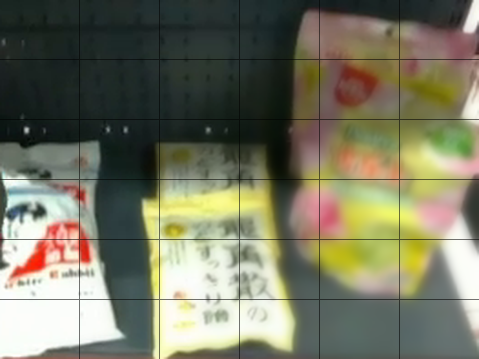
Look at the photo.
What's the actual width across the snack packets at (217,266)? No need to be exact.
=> It's about 10 cm across.
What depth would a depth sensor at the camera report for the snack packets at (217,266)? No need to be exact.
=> Its depth is about 49 cm.
